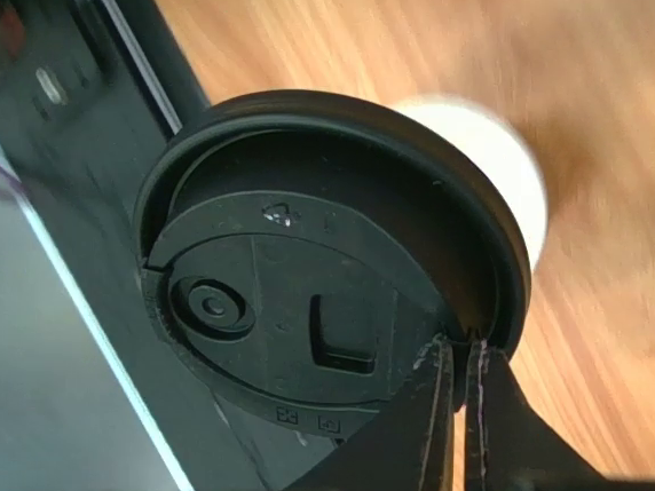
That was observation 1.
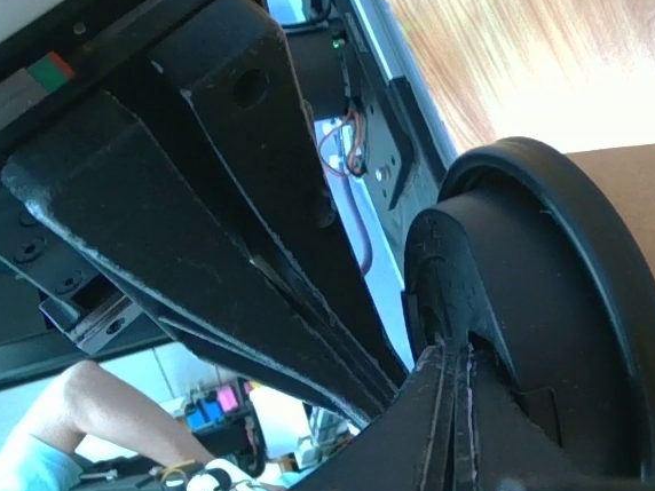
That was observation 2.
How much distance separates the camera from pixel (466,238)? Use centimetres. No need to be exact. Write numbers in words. Thirteen centimetres
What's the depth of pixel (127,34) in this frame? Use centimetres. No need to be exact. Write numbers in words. Thirteen centimetres
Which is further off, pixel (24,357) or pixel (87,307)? Pixel (24,357)
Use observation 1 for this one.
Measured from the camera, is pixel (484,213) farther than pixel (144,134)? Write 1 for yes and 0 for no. 0
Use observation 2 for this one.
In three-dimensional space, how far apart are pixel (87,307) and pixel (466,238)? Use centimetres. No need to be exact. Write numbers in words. Eleven centimetres
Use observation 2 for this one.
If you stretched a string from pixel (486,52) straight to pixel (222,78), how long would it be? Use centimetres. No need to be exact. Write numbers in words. Twenty-three centimetres
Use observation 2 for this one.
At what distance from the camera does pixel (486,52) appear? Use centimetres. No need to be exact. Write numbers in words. Thirty-three centimetres
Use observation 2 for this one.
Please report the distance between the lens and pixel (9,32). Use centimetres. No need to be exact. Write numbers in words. Thirteen centimetres
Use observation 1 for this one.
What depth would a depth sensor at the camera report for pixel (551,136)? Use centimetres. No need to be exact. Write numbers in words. Thirty-six centimetres
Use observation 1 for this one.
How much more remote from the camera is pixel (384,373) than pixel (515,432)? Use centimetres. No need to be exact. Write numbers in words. Six centimetres
